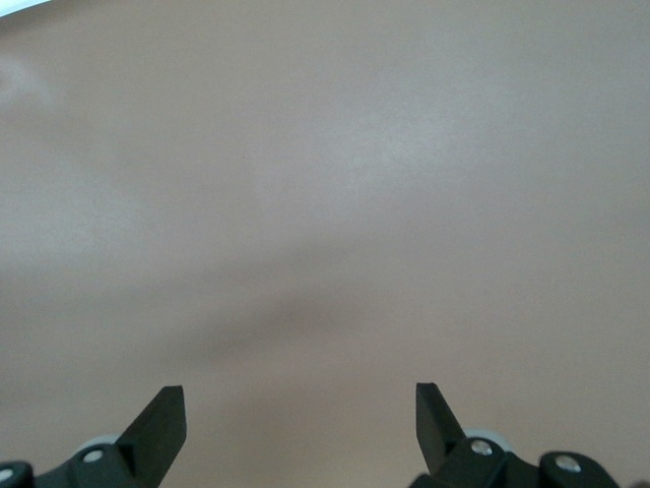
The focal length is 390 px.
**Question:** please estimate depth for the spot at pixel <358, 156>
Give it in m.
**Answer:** 0.587

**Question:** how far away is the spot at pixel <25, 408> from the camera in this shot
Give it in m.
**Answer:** 0.666

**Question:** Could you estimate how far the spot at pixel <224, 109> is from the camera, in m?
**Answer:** 0.587

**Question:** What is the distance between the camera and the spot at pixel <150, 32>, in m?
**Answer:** 0.575

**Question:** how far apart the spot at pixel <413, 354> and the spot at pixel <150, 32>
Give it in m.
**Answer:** 0.632

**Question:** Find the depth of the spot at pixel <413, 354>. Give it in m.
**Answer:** 0.625

